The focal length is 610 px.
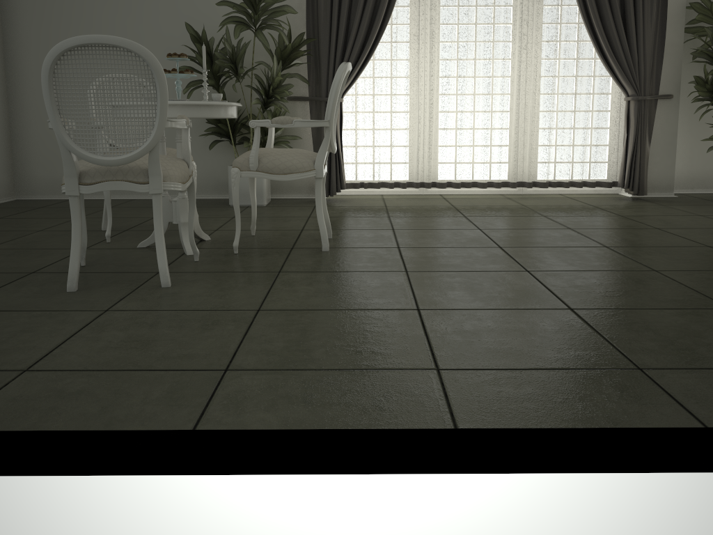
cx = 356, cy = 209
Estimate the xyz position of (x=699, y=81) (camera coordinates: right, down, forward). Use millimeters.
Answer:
(3183, -1183, 5707)

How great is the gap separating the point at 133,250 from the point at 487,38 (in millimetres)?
3760

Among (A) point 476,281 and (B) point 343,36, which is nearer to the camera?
(A) point 476,281

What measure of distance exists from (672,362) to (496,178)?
4.12 m

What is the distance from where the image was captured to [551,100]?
5.74 meters

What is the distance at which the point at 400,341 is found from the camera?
6.61 ft

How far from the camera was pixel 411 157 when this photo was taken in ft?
19.4

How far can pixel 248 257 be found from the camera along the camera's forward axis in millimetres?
3309

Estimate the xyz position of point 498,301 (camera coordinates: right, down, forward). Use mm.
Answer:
(570, 370, 2459)

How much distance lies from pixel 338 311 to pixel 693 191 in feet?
17.3

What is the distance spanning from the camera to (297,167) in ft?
11.0

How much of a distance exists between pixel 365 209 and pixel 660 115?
120 inches

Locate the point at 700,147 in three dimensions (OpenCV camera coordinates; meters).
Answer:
(3.46, -0.62, 6.19)

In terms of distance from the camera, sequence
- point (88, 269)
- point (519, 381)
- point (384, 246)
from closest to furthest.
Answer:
1. point (519, 381)
2. point (88, 269)
3. point (384, 246)

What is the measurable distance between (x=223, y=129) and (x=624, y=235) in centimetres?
341

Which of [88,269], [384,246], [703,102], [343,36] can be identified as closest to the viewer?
[88,269]

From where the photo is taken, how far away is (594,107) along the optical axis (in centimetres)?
582

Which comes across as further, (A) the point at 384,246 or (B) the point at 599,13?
(B) the point at 599,13

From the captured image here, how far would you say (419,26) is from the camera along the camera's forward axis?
5730mm

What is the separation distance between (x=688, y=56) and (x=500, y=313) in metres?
5.03

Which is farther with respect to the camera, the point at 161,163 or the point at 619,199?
the point at 619,199

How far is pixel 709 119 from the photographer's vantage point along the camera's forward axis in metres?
6.15

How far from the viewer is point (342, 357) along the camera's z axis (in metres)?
1.88
